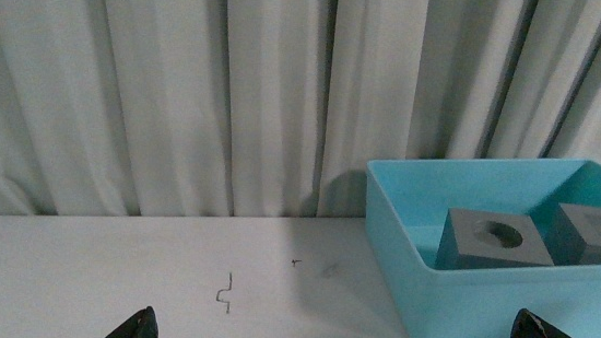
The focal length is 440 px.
Is the blue box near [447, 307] positioned to the left or right of the gripper in this frame? Answer: Right!
Still short of the blue box after the jaws advance 5 inches straight ahead? Answer: yep
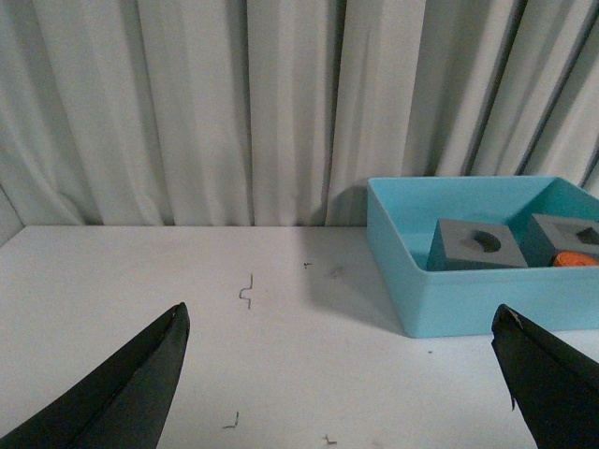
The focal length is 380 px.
Is the blue box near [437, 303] positioned to the left or right of the gripper in this frame? Answer: Right!
Still short of the blue box after the jaws advance 5 inches straight ahead? Answer: yep
